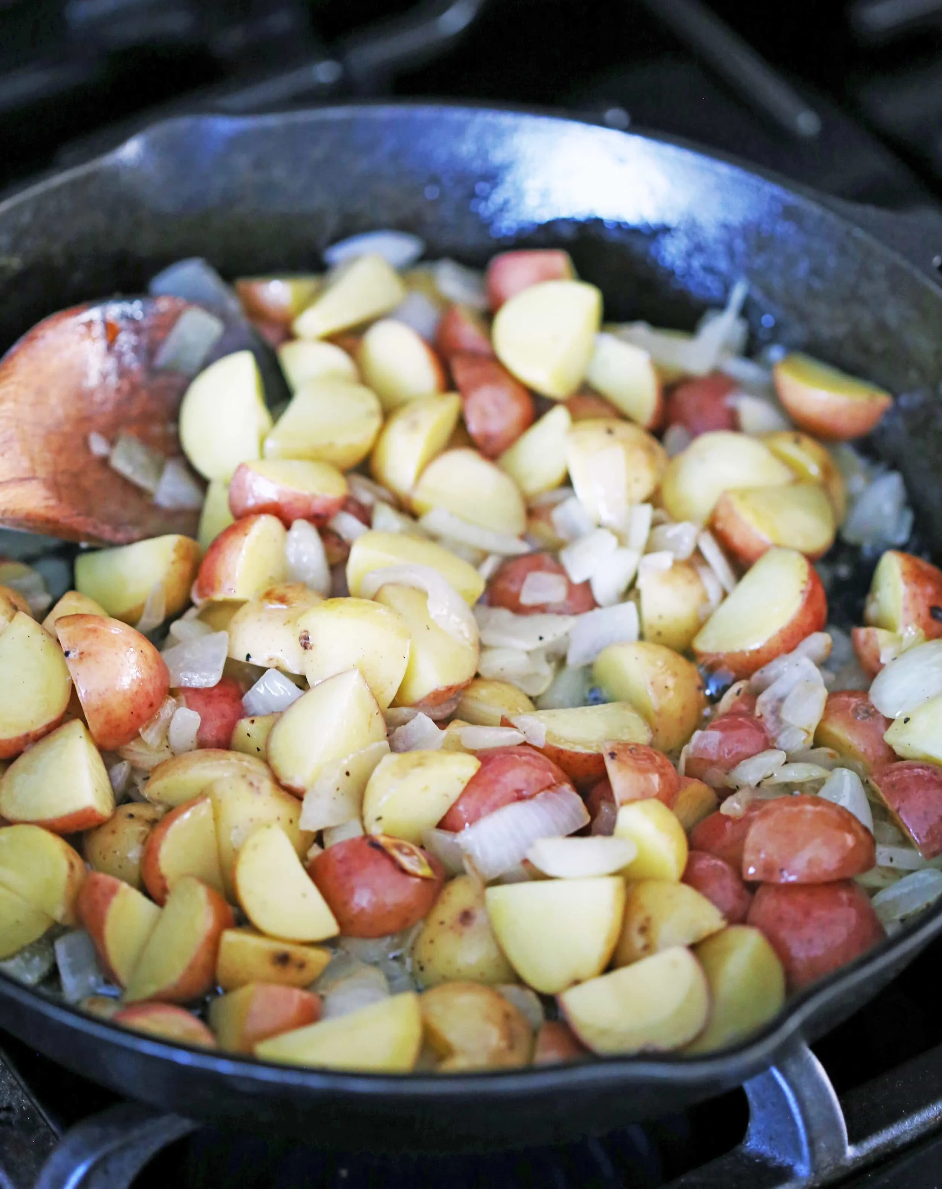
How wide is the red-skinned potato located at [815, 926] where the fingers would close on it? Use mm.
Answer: 33 mm
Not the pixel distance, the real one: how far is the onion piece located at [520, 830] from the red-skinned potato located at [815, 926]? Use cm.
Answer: 7.6 cm
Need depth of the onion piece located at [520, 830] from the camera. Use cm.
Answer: 44.7 cm
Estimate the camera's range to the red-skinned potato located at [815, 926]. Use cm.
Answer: 43.0 cm
